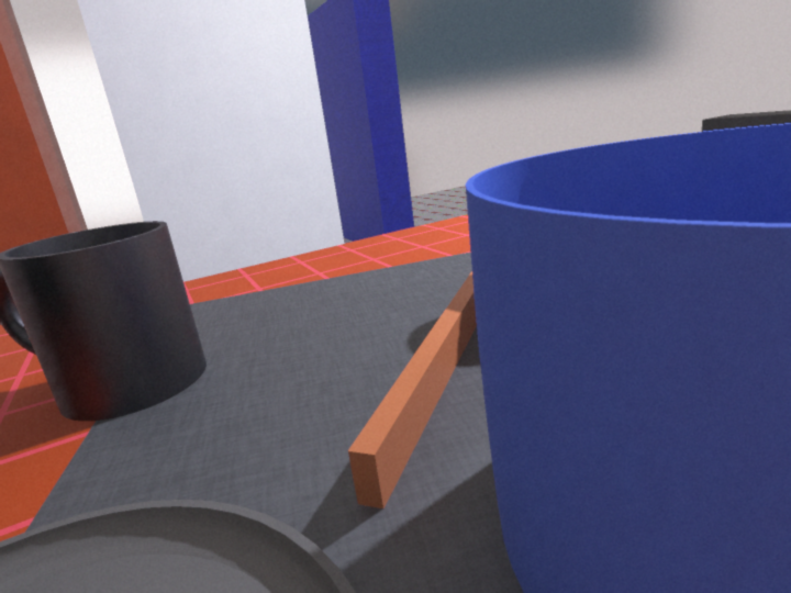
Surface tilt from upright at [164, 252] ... 0 degrees
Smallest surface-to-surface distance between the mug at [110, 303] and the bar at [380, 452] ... 12cm
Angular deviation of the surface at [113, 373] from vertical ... 0 degrees
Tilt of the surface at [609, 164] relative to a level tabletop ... 90 degrees
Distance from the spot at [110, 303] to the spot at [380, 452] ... 14cm
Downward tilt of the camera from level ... 20 degrees
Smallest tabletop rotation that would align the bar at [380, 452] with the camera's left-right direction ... 69 degrees
